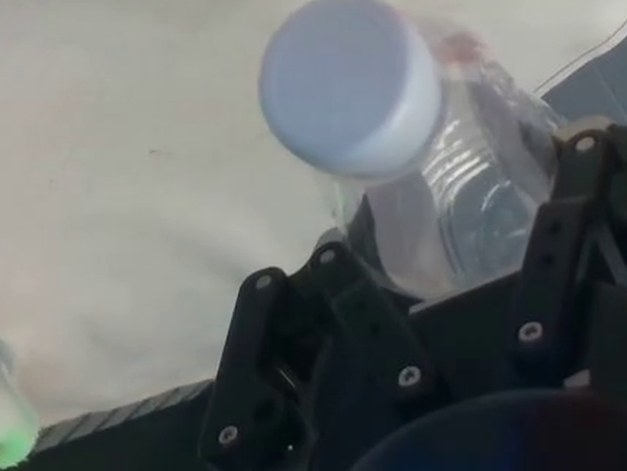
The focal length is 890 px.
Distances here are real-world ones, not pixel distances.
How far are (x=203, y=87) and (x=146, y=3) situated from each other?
82 mm

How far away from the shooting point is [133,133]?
1.458ft

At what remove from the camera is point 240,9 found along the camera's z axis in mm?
392

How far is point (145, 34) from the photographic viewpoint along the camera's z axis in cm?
37.6

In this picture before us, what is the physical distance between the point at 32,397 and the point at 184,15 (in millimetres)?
478

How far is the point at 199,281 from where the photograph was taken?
2.253 feet

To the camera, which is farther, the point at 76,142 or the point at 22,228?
the point at 22,228

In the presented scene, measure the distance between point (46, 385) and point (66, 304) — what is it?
0.171 meters

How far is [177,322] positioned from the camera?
0.757 m

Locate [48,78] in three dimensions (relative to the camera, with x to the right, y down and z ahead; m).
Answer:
(-0.108, -0.064, 0.372)

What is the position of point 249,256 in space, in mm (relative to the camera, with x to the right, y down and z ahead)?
(-50, 16, 690)

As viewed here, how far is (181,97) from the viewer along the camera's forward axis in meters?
0.435

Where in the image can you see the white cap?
(350, 82)

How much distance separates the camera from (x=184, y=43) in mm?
396

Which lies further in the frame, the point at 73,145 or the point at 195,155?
the point at 195,155

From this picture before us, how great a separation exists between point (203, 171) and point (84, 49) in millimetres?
160

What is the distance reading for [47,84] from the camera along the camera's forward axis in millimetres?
376

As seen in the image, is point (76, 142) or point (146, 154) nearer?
point (76, 142)
